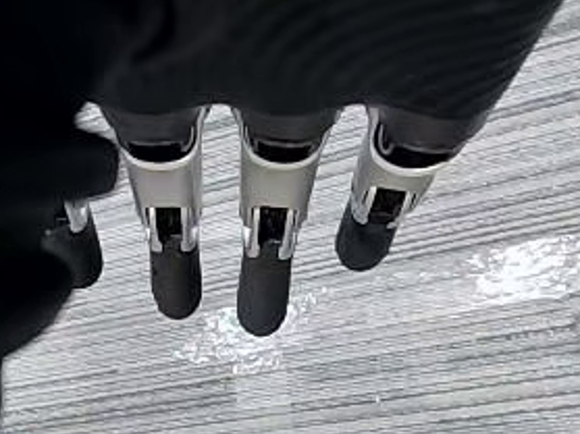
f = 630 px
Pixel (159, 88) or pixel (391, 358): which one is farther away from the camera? pixel (391, 358)
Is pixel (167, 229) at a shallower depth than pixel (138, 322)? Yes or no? yes
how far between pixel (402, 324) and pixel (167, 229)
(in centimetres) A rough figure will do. 43 centimetres
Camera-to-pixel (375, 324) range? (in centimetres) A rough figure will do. 55 centimetres
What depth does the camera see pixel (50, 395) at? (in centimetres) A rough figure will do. 60 centimetres
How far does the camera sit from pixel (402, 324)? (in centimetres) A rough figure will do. 54 centimetres
